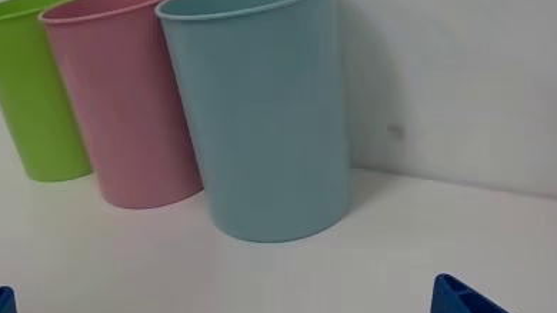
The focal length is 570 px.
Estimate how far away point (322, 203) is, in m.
0.520
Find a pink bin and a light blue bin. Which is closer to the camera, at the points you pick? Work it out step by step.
Pink bin: pixel (116, 66), depth ~ 55.7 cm
Light blue bin: pixel (262, 85), depth ~ 46.0 cm
Comparison: 46.0 < 55.7
Answer: light blue bin
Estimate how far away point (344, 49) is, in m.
0.575
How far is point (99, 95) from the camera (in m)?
0.576
